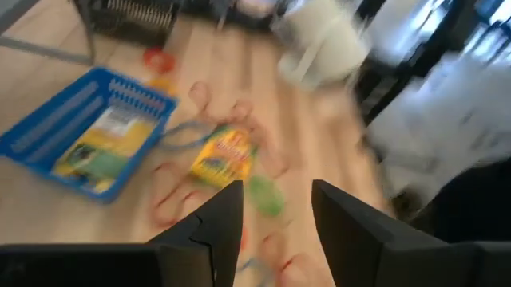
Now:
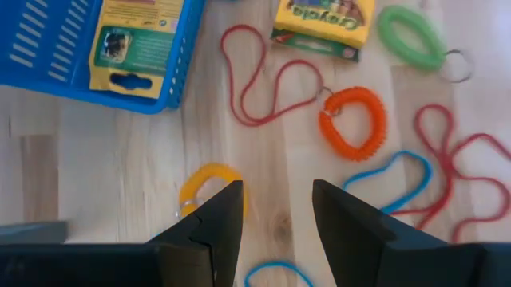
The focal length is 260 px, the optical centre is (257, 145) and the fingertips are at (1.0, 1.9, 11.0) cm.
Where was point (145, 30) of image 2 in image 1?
[108, 152]
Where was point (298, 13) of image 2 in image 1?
[204, 168]
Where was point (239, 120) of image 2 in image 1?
[150, 220]
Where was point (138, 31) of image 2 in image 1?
[103, 151]
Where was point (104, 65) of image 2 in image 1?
[71, 164]
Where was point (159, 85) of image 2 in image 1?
[108, 183]
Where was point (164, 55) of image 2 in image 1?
[115, 169]
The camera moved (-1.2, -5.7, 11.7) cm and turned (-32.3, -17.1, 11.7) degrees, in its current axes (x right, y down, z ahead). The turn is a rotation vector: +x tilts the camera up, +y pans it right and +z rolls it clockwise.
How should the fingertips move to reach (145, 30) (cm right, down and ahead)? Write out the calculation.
Same point in image 1: (108, 152)
Lens distortion: small
Without the rotation = (108, 152) rotated by (32.3, 17.1, -11.7) degrees = (177, 24)
Disparity in x = 177 - 145 = 32 px
Pixels from centre = 177 - 257 = -80 px
Depth = (focal length * move right - pixels from centre * move ahead) / disparity = (260 * (-1.2) - (-80) * 11.7) / 32 = (-312 - (-936)) / 32 = 624 / 32 = 19.5 cm
Right of the camera: about -8.5 cm
Down from the camera: about -8.8 cm
From the fingertips = (right, down, depth) - fingertips = (-8.5, -8.8, 19.5) - (1.0, 1.9, 11.0) = (-9.5, -10.7, 8.5) cm
Between the fingers? no
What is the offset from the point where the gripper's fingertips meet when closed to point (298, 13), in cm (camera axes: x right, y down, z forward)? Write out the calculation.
Same point in image 1: (204, 168)
Lens distortion: small
Without the rotation = (204, 168) rotated by (32.3, 17.1, -11.7) degrees = (272, 15)
Disparity in x = 272 - 298 = -26 px
Pixels from centre = 272 - 257 = 15 px
Depth = (focal length * move right - pixels from centre * move ahead) / disparity = (260 * (-1.2) - 15 * 11.7) / (-26) = (-312 - 175.5) / (-26) = -487.5 / (-26) = 18.8 cm
Right of the camera: about 3.0 cm
Down from the camera: about -9.7 cm
From the fingertips = (right, down, depth) - fingertips = (3.0, -9.7, 18.8) - (1.0, 1.9, 11.0) = (2.0, -11.6, 7.8) cm
Between the fingers? no
